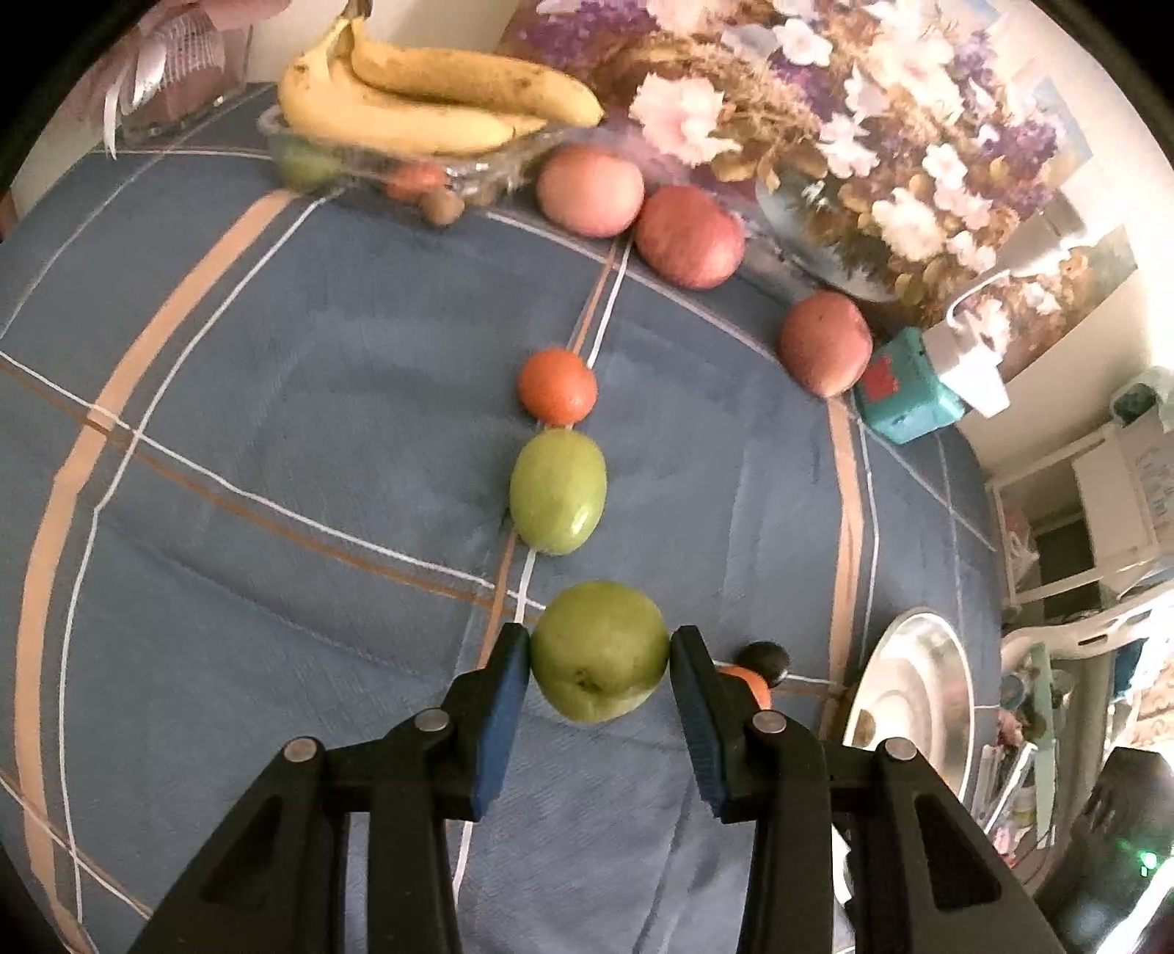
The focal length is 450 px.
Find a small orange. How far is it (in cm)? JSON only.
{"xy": [555, 386], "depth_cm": 19.2}
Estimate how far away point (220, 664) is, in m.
0.12
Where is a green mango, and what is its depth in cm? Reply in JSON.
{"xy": [599, 654], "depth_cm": 11.2}
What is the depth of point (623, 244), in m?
0.28
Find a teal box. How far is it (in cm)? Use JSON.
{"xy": [910, 395], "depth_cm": 30.9}
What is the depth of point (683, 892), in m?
0.17
